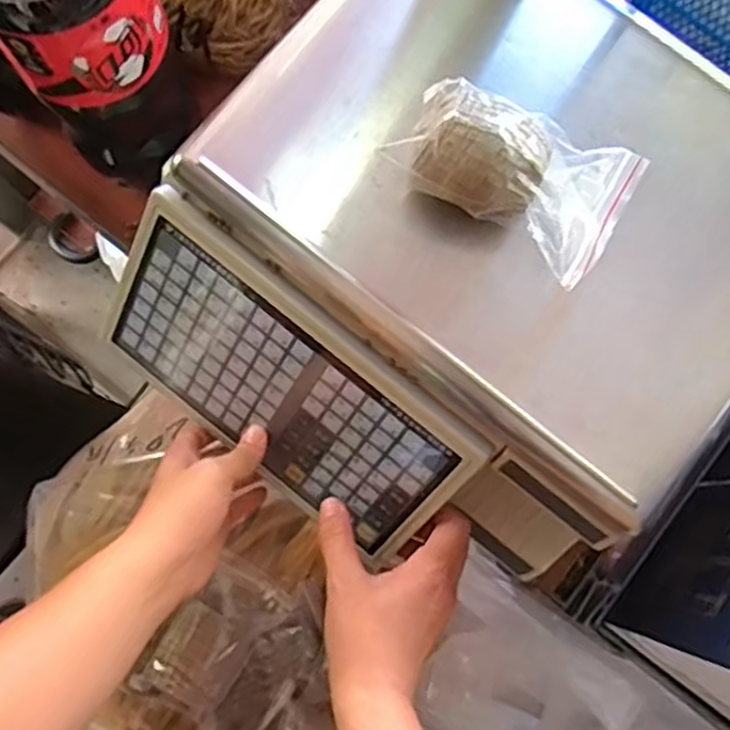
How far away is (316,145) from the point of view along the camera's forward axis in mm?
460

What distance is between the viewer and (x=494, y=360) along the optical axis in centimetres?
43.6

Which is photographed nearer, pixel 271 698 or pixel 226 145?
pixel 226 145

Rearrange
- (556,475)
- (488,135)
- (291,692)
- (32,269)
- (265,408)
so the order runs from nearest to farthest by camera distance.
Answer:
(488,135), (556,475), (265,408), (291,692), (32,269)

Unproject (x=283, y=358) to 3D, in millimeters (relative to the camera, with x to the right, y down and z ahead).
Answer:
(-52, -4, 473)

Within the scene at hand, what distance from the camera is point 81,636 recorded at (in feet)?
1.225

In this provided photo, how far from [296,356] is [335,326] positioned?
1.32 inches

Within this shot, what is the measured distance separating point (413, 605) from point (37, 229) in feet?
3.288

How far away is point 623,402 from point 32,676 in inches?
13.30

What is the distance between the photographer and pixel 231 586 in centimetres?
64.8

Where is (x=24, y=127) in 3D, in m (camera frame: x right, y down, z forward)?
(-0.288, -0.201, 0.623)

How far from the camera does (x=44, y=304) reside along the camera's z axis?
1196 millimetres

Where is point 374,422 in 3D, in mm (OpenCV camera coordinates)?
(6, 36, 464)

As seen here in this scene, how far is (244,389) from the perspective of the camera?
497mm

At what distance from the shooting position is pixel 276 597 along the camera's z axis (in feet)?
2.072

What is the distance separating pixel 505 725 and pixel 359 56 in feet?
1.624

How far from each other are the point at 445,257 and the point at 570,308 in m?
0.080

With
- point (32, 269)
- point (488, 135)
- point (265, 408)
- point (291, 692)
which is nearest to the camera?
point (488, 135)

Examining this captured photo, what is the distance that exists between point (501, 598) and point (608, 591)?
0.091m

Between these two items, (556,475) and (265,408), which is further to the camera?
(265,408)

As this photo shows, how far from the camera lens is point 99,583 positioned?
0.394 m

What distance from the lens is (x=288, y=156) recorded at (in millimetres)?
457
